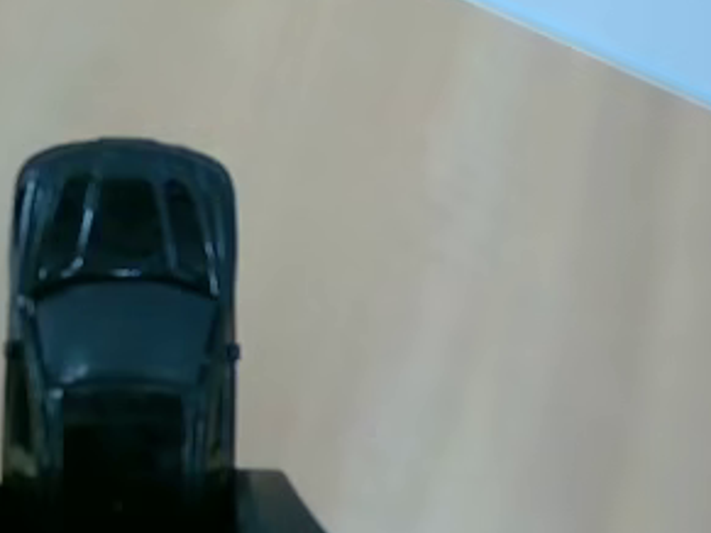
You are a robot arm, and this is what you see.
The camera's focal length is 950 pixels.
what is distance of the car near (125, 319) to the camera
A: 102 mm
B: 174 mm
C: 60 mm
D: 297 mm
A
what is distance of point (433, 463) to the camera
A: 491 mm
B: 273 mm
C: 152 mm
B
what is distance of point (558, 385) to the camera
A: 145 mm
B: 72 mm
C: 598 mm
D: 295 mm
D
what is distance of point (335, 465) to the camera
A: 139 mm
B: 263 mm
B
what is distance of point (502, 201) to the camera
A: 311 mm
B: 516 mm
C: 858 mm
A
what is distance of point (414, 270) to the camera
A: 84 mm
B: 156 mm
C: 545 mm
D: 292 mm
D
depth from camera for point (480, 377)
A: 529 mm
B: 287 mm
C: 977 mm
B
Taking depth into account, what's the distance between the car near (125, 319) and point (433, 463)?
A: 184 mm
B: 51 mm
C: 97 mm
A
